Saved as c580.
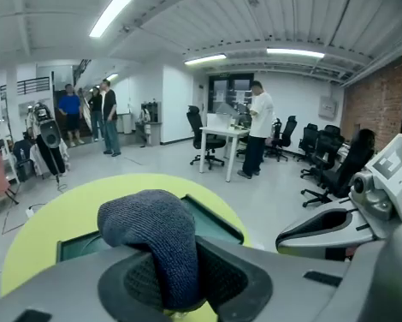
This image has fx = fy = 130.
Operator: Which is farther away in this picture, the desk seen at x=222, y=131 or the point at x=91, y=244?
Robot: desk seen at x=222, y=131
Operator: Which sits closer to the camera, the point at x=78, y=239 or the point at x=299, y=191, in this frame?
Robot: point at x=78, y=239
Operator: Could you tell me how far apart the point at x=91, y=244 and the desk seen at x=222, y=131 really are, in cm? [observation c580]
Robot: 188
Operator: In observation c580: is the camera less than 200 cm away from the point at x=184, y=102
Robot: No.
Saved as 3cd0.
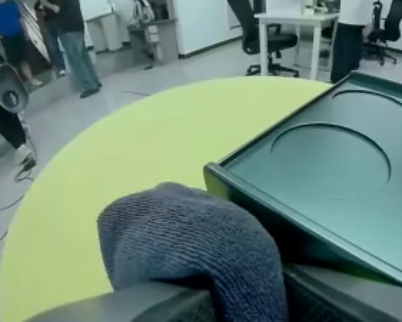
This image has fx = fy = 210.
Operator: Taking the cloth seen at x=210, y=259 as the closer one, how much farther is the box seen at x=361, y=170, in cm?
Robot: 3
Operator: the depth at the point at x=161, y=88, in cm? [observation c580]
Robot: 349
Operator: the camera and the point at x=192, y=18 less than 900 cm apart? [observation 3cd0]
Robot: Yes.
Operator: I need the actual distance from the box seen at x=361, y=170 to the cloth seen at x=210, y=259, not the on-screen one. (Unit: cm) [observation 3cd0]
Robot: 11
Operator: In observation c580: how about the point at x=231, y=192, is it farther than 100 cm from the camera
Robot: Yes.
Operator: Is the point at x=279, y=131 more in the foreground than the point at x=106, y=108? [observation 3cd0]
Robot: Yes.
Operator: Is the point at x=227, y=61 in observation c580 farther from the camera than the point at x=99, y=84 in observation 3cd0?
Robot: Yes.
